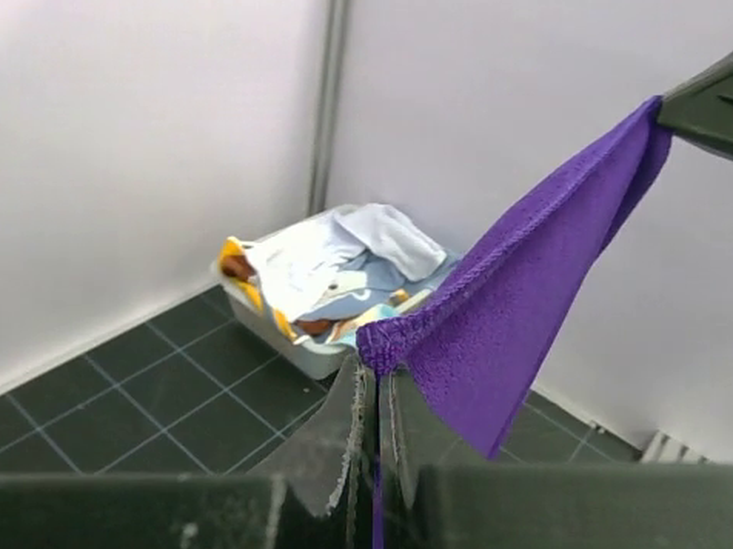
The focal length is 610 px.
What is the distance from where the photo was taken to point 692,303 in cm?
81.6

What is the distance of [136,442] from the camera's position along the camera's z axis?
78.3cm

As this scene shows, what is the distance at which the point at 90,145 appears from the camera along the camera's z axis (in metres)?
0.778

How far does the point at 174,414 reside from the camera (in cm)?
82.6

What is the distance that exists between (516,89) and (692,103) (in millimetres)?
572

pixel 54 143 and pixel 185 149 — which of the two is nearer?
pixel 54 143

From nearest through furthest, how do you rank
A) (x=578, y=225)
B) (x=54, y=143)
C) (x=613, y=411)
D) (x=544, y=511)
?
1. (x=544, y=511)
2. (x=578, y=225)
3. (x=54, y=143)
4. (x=613, y=411)

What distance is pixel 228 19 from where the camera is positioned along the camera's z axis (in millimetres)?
849

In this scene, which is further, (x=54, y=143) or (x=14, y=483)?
(x=54, y=143)

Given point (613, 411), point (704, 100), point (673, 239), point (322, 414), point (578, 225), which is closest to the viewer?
point (322, 414)

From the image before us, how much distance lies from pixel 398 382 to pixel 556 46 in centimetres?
79.3

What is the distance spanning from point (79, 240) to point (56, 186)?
89mm

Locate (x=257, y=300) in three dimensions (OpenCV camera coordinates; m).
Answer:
(-0.153, 0.038, 0.862)

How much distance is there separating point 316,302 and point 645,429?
1.866 feet

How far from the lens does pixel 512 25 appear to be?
82.8 centimetres

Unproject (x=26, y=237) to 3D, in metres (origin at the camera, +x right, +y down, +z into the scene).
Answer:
(-0.423, -0.046, 0.769)

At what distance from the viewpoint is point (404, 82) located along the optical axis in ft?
3.196

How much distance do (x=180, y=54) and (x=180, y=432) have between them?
0.502 m

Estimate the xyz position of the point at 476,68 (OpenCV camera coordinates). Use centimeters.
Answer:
(16.1, -30.1, 88.6)

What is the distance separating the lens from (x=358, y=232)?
1.061 m

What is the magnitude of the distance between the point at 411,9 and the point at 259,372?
23.21 inches

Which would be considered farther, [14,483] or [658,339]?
[658,339]

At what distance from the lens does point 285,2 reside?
35.95 inches
